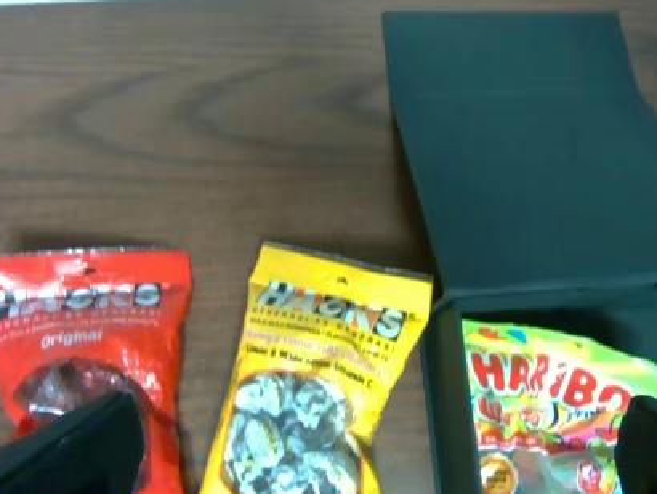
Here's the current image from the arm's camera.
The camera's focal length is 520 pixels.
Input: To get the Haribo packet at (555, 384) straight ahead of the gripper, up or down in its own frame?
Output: down
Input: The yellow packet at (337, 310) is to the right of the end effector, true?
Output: no
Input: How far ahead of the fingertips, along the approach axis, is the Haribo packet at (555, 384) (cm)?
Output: 16.4
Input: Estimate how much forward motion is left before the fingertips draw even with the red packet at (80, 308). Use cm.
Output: 17.1
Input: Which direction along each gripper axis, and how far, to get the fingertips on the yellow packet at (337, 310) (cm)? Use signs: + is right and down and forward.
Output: [-2.2, +9.9, +18.3]
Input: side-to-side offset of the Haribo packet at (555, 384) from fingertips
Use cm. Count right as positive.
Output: +10.5
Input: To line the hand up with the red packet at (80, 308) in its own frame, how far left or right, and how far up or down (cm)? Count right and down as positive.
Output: [-16.4, +9.0]
